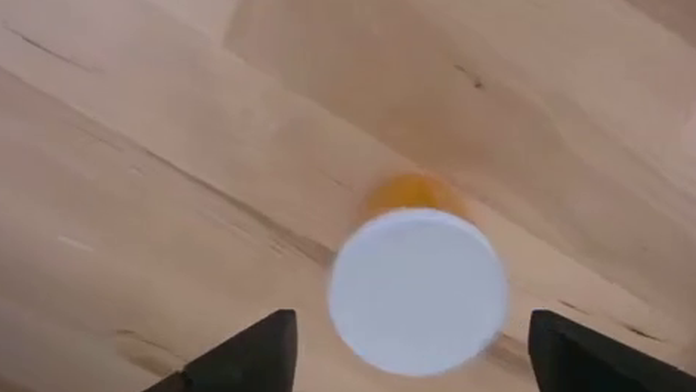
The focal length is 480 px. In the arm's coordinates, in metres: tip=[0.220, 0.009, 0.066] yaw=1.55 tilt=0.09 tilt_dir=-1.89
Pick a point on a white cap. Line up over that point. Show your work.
White cap: pixel (417, 290)
Going straight down, the gripper lands at: (420, 304)
Gap right in the image ~ 0.000 m
Gap up in the image ~ 0.004 m
Image right, in the arm's axes = (cos(yaw), sin(yaw)) = (cos(1.55), sin(1.55)) = (0.021, 1.000)
Image up, in the arm's axes = (-sin(yaw), cos(yaw)) = (-1.000, 0.021)
Move = gap right * image right + gap up * image up = 0.000 * (0.021, 1.000) + 0.004 * (-1.000, 0.021) = (-0.004, 0.000) m
Target = tip + move = (0.220, 0.009) + (-0.004, 0.000) = (0.216, 0.009) m
Length of the move = sqrt((-0.004)**2 + 0.000**2) = 0.004 m
Lined up already (within 0.02 m)? 0.004 < 0.02, so yes
